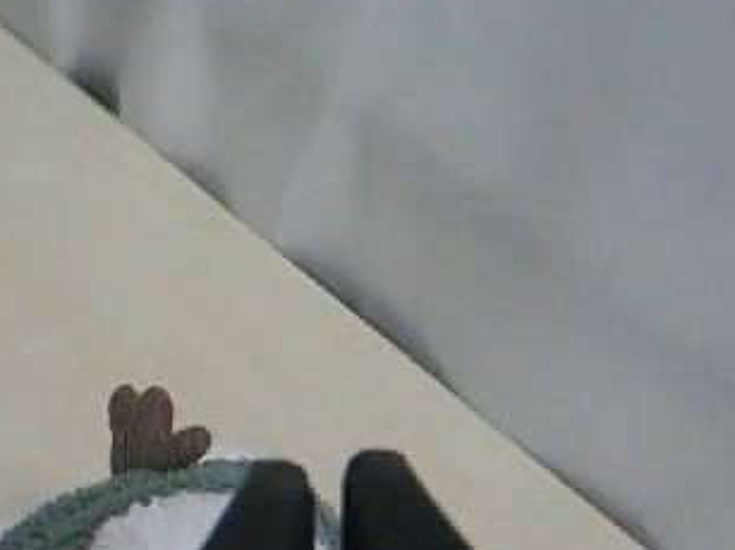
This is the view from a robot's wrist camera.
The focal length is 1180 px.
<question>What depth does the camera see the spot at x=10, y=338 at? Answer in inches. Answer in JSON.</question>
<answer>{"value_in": 23.6}</answer>
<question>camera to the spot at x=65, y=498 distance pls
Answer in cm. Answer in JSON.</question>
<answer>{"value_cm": 42.1}</answer>
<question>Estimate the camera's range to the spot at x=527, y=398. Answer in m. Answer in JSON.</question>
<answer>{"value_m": 0.649}</answer>
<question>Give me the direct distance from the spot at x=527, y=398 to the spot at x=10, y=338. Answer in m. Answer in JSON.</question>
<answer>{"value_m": 0.278}</answer>
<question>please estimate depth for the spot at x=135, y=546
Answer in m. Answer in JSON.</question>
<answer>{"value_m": 0.377}</answer>
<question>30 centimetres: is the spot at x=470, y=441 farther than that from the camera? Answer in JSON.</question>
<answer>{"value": true}</answer>
